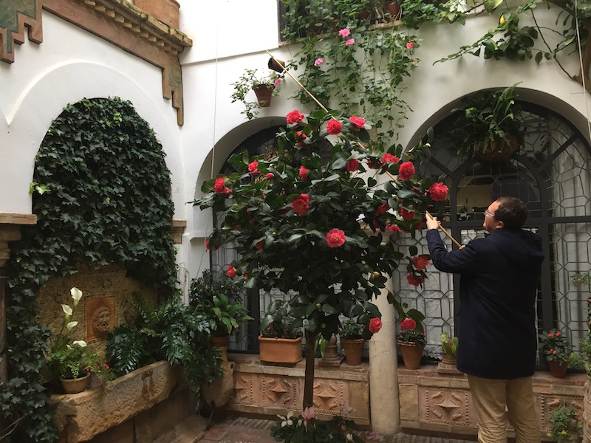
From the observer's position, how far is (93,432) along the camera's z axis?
3189mm

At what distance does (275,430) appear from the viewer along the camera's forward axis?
299cm

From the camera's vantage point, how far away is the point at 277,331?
4.38 m

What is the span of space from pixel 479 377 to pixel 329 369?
1814 millimetres

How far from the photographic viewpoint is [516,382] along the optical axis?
2.75m

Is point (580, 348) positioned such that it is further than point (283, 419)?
Yes

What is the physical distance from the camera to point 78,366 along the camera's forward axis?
3.18m

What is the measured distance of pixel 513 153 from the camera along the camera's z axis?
4.09 meters

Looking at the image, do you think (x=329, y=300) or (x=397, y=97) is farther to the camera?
(x=397, y=97)

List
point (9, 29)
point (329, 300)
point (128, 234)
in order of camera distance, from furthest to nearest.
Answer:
point (128, 234)
point (9, 29)
point (329, 300)

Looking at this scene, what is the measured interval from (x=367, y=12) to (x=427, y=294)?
2.67m

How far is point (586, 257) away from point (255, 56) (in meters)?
3.54

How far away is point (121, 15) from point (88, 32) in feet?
1.29

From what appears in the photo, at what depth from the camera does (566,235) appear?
4.03m

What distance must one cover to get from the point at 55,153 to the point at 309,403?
7.97ft

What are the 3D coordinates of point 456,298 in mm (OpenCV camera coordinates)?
(1482, 712, 4246)

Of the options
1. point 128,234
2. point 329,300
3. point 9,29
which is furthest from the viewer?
point 128,234

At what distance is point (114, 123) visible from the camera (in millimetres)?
3760

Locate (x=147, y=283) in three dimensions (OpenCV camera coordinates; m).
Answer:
(-1.38, 0.57, 4.28)

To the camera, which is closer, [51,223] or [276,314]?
[276,314]

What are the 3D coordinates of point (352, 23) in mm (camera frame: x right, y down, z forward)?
(500, -1755, 4074)

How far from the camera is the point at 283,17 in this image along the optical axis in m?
4.45

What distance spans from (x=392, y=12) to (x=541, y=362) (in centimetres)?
336
